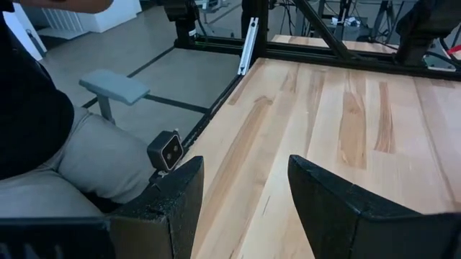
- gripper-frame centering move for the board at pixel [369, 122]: 247 millimeters right; 83 millimeters down
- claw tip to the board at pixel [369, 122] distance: 406 millimeters
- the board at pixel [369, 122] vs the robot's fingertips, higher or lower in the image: higher
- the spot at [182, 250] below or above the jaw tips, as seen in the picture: below
